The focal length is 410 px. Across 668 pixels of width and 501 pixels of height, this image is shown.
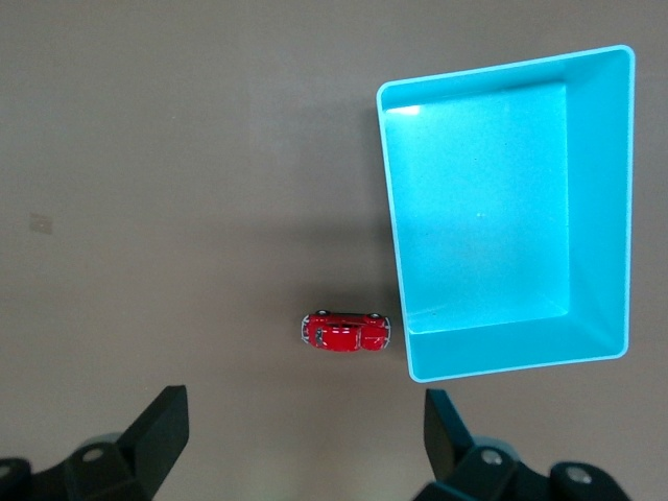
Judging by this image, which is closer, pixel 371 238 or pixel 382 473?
pixel 371 238

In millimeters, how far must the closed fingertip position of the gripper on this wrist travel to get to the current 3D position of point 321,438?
472

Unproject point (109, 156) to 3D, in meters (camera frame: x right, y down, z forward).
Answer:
(-0.287, -0.121, 0.506)

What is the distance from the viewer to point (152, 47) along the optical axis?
1.565 feet

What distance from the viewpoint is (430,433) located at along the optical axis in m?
0.139

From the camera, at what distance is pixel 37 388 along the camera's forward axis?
57.9 centimetres

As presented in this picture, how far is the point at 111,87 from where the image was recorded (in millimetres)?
488

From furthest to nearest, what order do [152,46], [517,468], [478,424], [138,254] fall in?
[478,424], [138,254], [152,46], [517,468]

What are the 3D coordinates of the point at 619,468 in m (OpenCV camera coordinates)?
(0.412, 0.315, 0.583)

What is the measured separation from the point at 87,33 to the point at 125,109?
0.093 m

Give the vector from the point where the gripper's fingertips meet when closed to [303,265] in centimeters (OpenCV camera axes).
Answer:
(-3.3, -4.2, 36.7)

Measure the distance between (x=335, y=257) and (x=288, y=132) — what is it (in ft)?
0.550

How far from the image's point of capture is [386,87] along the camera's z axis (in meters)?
0.387

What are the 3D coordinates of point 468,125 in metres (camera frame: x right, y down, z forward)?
(0.159, -0.153, 0.487)

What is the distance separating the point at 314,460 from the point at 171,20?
24.23 inches

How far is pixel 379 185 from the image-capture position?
505mm

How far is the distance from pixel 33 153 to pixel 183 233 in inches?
8.30

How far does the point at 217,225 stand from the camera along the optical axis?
522 mm

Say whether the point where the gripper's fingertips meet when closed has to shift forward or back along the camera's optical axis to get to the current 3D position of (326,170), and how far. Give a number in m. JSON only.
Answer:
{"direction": "forward", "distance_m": 0.339}

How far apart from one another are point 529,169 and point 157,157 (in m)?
0.464

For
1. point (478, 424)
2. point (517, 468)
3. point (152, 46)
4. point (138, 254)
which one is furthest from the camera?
point (478, 424)

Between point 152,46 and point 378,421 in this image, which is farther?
point 378,421

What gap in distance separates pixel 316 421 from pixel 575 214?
0.440 metres

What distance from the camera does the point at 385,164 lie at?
394 mm

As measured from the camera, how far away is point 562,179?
0.497 m

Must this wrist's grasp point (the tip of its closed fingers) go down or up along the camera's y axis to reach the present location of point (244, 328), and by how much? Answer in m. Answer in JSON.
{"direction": "down", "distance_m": 0.044}

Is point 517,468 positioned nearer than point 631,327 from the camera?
Yes
